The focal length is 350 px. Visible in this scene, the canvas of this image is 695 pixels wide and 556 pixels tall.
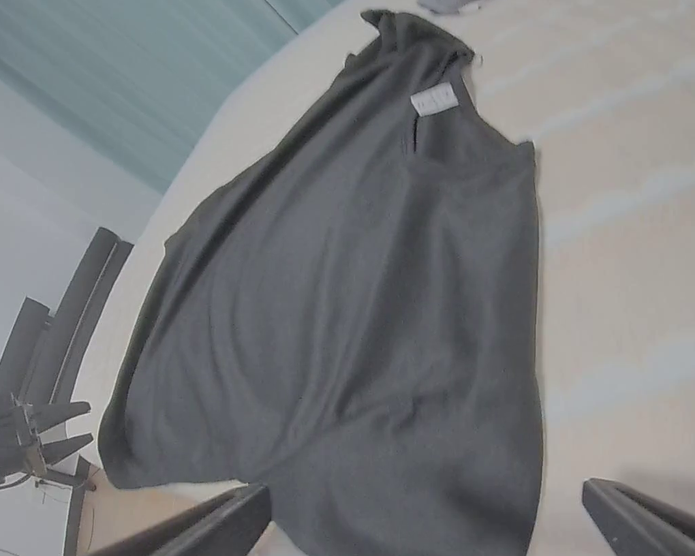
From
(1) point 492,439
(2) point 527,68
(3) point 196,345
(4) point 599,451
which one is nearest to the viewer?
(4) point 599,451

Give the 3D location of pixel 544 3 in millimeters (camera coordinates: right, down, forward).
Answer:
(173, -272, 260)

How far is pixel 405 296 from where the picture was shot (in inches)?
7.03

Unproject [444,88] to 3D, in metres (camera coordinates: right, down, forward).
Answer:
(0.071, -0.151, 0.255)

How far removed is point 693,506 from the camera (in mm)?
62

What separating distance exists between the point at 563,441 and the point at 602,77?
0.708 feet

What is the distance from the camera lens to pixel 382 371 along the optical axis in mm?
164

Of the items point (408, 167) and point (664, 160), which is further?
point (408, 167)

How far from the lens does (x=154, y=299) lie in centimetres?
49.4

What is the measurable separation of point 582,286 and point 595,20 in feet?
0.800

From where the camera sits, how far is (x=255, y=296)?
0.298m

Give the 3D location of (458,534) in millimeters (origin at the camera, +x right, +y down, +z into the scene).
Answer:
(38, 95, 106)

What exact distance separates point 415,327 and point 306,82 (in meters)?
0.593

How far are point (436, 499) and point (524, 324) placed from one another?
79 mm

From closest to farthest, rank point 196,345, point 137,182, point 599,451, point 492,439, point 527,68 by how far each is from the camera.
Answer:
point 599,451, point 492,439, point 527,68, point 196,345, point 137,182

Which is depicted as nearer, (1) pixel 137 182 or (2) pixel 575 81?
(2) pixel 575 81

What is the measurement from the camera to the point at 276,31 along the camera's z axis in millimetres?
1520

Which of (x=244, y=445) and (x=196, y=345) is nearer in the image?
(x=244, y=445)

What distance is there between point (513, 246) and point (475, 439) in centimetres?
9.1

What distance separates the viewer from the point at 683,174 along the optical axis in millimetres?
110

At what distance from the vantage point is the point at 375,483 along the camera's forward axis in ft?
0.457

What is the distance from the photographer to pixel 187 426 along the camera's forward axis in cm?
28.7

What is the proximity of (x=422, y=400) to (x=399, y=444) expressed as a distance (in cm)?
2.1
